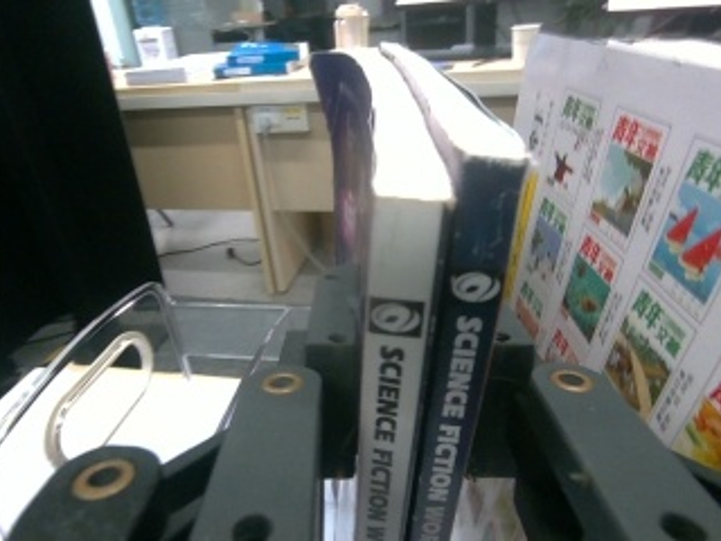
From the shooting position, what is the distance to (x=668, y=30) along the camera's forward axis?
150.8cm

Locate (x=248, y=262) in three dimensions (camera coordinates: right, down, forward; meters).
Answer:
(-0.455, -0.032, 1.996)

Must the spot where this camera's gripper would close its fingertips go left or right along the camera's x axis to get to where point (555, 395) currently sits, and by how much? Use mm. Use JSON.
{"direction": "right", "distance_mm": 19}

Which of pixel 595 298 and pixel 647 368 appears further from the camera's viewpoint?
pixel 595 298

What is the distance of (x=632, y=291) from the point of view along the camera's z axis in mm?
130

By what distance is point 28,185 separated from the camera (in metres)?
1.218

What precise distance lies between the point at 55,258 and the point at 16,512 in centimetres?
119.5

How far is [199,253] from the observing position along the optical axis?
208.9cm

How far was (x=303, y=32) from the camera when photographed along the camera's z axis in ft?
15.037

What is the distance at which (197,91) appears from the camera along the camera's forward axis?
1454 mm

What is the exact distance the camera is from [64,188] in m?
1.260

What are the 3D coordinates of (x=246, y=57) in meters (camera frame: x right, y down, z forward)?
(-0.359, -0.671, 1.537)

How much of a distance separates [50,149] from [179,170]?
0.435 metres

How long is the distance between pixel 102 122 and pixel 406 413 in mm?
1378

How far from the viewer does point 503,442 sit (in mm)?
79

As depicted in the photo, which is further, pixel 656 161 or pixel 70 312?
pixel 70 312

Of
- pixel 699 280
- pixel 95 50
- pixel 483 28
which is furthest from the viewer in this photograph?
pixel 483 28

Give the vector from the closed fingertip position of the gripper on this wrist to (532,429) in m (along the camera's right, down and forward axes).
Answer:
(0.017, 0.016, -0.043)

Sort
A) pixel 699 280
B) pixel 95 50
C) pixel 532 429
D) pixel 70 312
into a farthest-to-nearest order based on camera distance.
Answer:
pixel 70 312
pixel 95 50
pixel 699 280
pixel 532 429

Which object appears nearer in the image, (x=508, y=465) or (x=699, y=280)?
(x=508, y=465)

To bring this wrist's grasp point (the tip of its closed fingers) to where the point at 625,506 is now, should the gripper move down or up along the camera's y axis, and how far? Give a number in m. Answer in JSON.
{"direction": "down", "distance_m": 0.017}

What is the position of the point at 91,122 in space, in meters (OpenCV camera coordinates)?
(-0.671, -0.368, 1.208)

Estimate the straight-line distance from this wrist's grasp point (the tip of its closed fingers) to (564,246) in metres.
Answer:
0.085

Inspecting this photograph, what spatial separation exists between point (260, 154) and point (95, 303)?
0.662 meters

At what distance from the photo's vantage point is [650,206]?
0.125 meters

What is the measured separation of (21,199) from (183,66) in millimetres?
640
